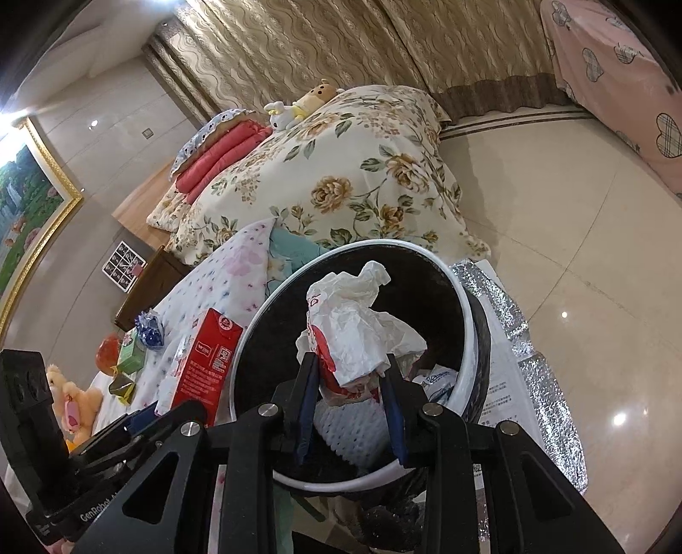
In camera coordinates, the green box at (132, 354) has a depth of 0.312 m.
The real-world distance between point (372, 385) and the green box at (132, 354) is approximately 0.422 m.
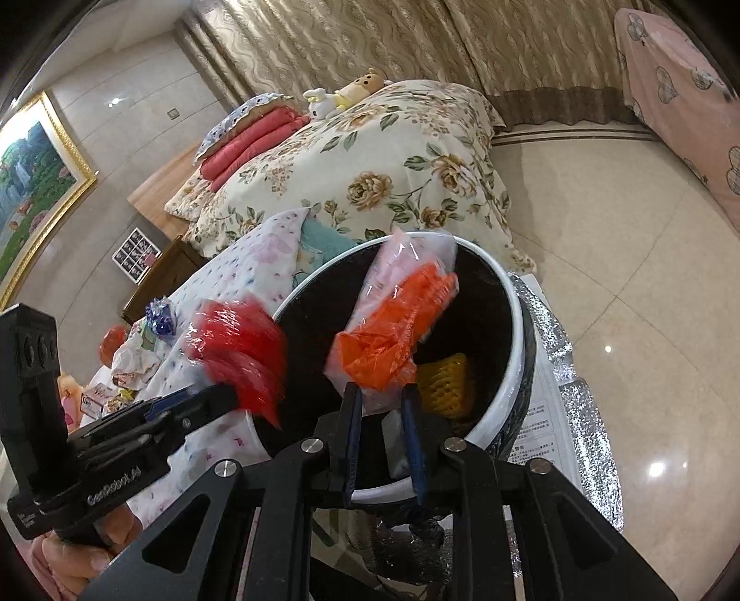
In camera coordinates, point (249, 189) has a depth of 0.963 m.
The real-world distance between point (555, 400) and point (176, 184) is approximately 2.058 m.
